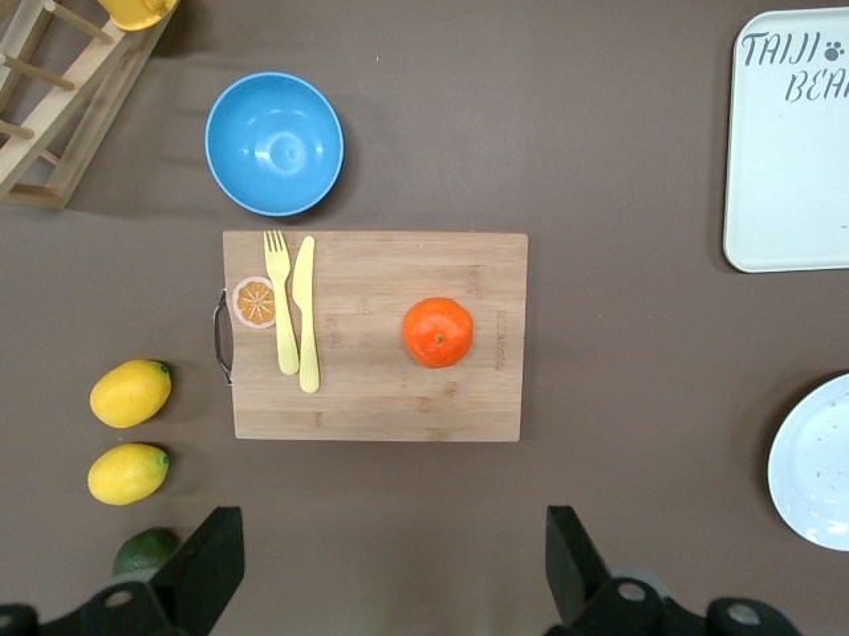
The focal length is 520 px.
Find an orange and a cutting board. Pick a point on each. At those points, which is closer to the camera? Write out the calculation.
Orange: at (438, 327), depth ≈ 51.2 cm
Cutting board: at (376, 396), depth ≈ 58.4 cm
Comparison: 51.2 < 58.4
Closer to the camera: orange
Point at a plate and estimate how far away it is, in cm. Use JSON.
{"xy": [809, 456], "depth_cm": 60.0}
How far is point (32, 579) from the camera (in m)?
0.635
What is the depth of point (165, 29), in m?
0.527
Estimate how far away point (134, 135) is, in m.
0.546
